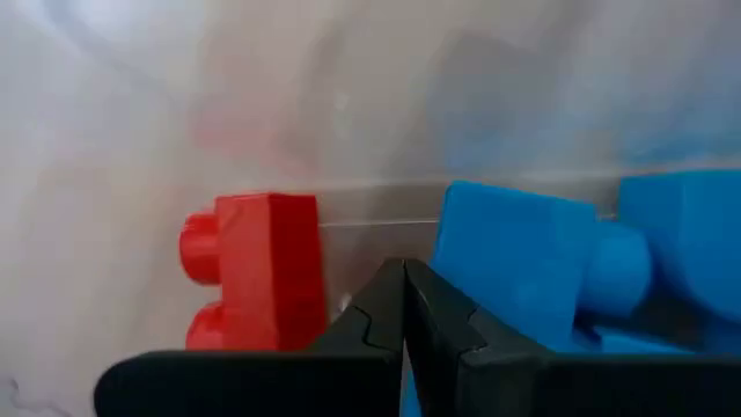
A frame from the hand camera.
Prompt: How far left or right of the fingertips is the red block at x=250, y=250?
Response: Maybe 1.7 in to the left.

